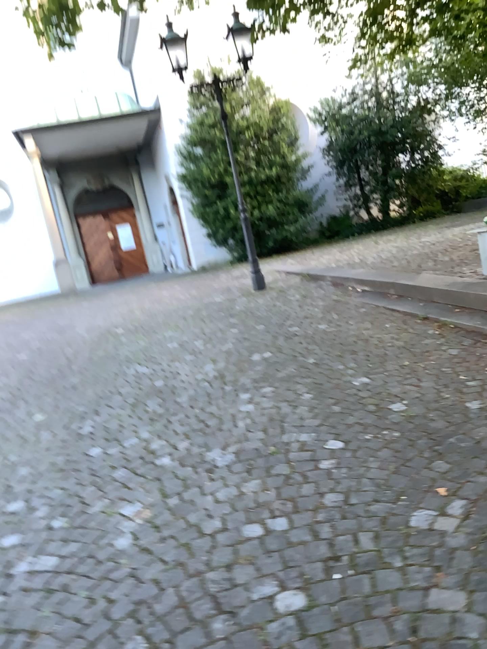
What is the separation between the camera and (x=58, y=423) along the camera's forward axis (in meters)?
3.79

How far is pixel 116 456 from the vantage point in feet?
10.1

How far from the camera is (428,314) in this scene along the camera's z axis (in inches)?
184

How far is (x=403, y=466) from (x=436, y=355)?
5.01 ft

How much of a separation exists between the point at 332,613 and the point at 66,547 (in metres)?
1.20

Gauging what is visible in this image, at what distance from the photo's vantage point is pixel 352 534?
2.01 meters

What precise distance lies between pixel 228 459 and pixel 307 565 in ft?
3.15

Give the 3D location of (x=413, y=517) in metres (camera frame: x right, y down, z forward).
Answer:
(0.64, 0.75, 2.04)

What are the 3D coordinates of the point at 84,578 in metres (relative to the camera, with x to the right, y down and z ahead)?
(-0.61, 1.00, 2.08)

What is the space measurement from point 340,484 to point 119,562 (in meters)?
0.97

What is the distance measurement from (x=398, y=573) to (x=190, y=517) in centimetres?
92

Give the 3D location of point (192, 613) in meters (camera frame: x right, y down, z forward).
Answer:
(-0.16, 0.97, 1.78)

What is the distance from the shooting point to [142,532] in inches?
90.3

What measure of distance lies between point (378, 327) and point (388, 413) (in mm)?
1781

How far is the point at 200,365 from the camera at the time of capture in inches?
177

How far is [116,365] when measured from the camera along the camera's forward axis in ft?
16.3

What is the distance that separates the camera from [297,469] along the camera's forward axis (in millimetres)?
2562

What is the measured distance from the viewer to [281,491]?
7.86 ft
